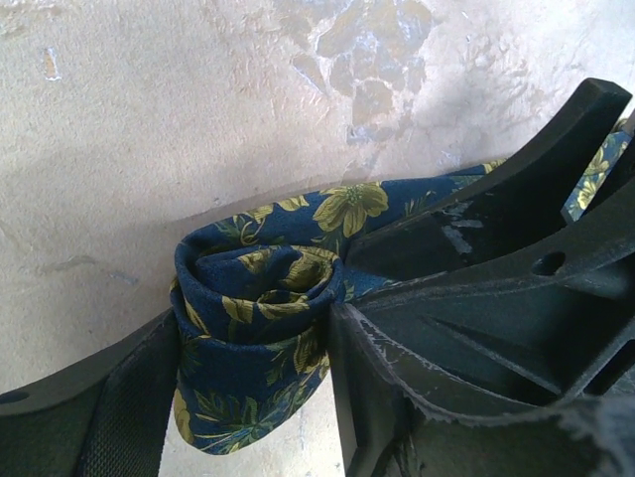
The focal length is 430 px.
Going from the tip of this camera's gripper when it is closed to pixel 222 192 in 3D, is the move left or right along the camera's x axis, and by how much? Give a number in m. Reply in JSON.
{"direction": "left", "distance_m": 0.019}

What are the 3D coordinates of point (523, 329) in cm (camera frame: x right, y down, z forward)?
(6.7, 3.0, 14.5)

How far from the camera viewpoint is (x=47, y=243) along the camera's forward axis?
0.131 m

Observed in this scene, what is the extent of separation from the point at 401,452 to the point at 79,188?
12.4 centimetres

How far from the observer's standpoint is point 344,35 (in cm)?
19.8

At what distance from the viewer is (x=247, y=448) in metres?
0.188

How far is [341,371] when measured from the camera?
136 mm

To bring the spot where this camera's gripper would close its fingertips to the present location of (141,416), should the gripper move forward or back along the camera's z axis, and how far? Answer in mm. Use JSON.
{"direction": "back", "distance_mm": 47}

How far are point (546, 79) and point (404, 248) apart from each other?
0.206 meters

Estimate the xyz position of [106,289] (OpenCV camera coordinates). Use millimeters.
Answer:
(-74, 18, 144)

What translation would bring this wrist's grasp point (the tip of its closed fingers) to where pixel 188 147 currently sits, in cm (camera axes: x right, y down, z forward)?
(-2.9, -6.1, 1.1)

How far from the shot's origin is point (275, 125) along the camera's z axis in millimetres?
180

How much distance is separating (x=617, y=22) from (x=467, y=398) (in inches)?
17.03

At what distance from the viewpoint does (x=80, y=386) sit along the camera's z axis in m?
0.079

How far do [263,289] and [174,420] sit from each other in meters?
0.066

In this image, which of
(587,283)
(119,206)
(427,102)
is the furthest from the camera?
(427,102)

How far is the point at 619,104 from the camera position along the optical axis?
15.8 centimetres

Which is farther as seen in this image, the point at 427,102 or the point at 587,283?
the point at 427,102

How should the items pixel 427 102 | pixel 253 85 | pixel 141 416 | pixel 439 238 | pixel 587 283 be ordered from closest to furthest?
pixel 141 416
pixel 587 283
pixel 253 85
pixel 439 238
pixel 427 102

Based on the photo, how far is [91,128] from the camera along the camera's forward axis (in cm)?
13.6

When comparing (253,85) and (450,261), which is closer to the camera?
(253,85)

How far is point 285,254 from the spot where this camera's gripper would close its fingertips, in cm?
2.4

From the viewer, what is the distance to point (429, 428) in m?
0.063

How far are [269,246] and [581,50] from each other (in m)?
0.322

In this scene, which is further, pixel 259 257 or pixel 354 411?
pixel 259 257

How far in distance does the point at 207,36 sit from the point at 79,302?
10.7 centimetres

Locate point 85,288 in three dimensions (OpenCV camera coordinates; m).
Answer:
(-0.080, 0.017, 0.140)
